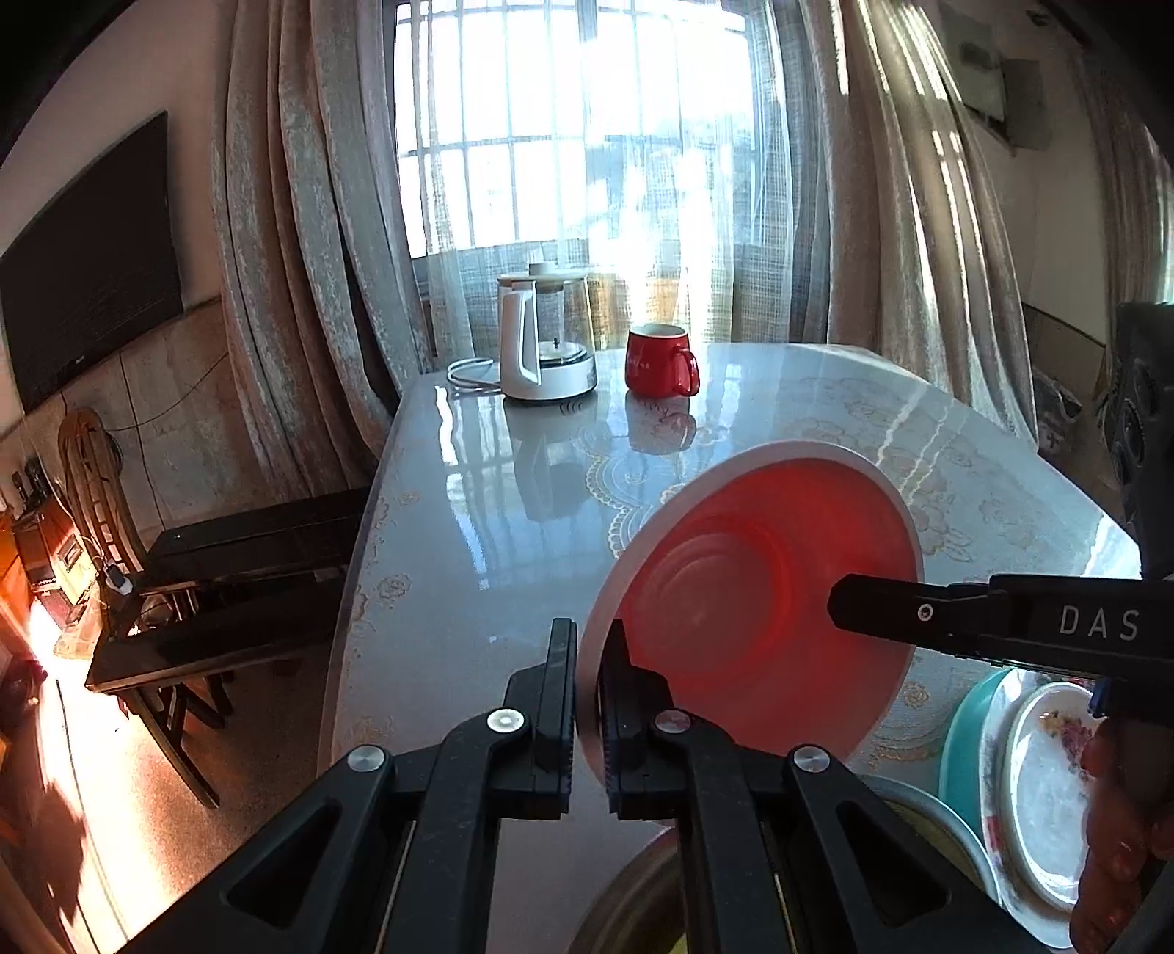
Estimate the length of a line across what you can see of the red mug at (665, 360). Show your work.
Actual size ≈ 9.2 cm
Edges: (625, 363), (696, 358)
Size in the image = sqrt((696 - 625)^2 + (363 - 358)^2) = 71 px
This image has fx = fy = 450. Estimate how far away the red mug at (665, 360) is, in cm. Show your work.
Distance from the camera = focal length * actual size / size in the image = 450 * 9.2 / 71 = 58.3 cm
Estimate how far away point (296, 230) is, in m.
0.636
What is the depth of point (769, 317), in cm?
105.5
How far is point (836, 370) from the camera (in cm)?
70.4
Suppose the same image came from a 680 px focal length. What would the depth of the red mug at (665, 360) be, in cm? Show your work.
Distance from the camera = focal length * actual size / size in the image = 680 * 9.2 / 71 = 88.1 cm
